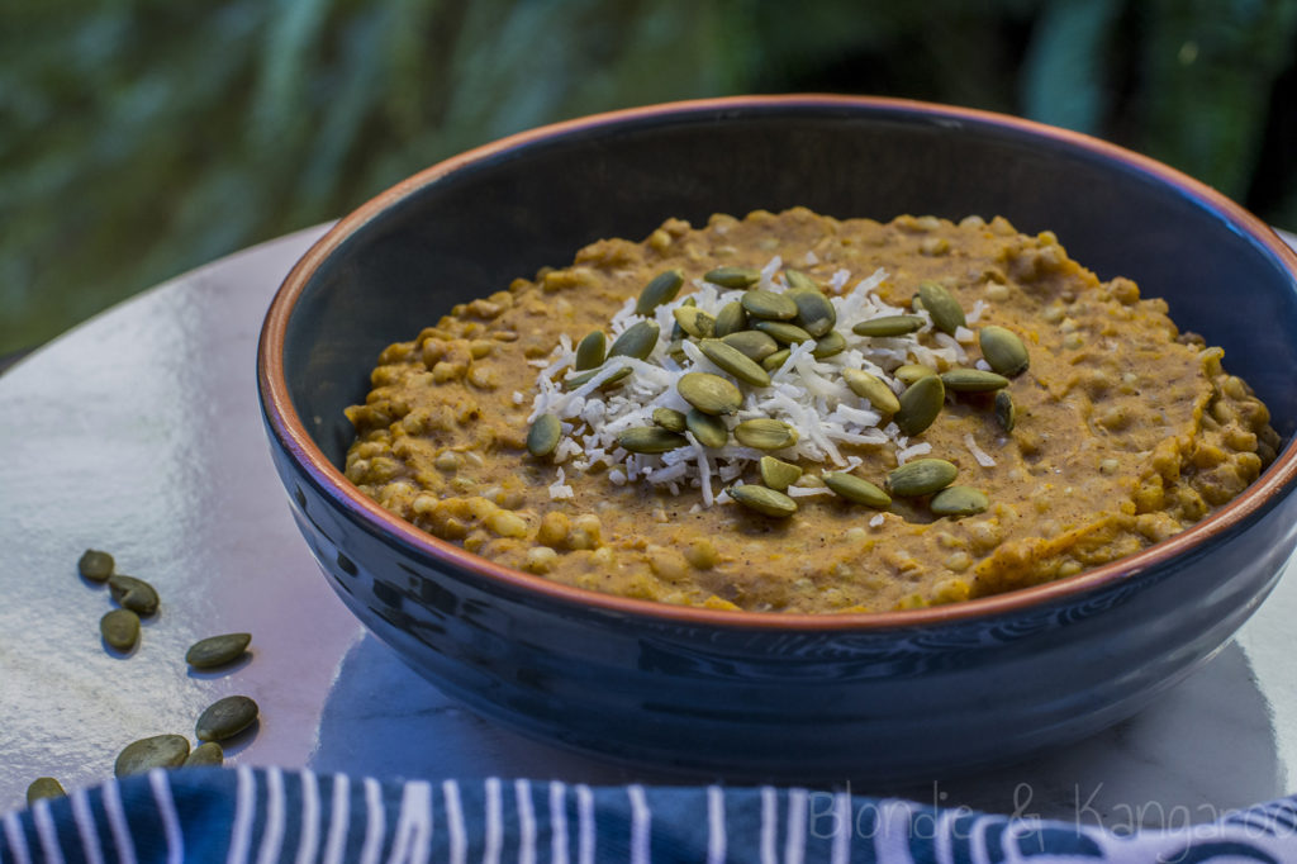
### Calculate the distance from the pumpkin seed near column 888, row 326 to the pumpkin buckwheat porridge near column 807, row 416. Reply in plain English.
The vector from the pumpkin seed near column 888, row 326 to the pumpkin buckwheat porridge near column 807, row 416 has a length of 2.7 cm.

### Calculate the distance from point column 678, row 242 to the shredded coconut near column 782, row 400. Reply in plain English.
The vector from point column 678, row 242 to the shredded coconut near column 782, row 400 has a length of 6.6 cm.

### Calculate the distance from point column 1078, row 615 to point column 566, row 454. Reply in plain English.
The vector from point column 1078, row 615 to point column 566, row 454 has a length of 8.3 cm.

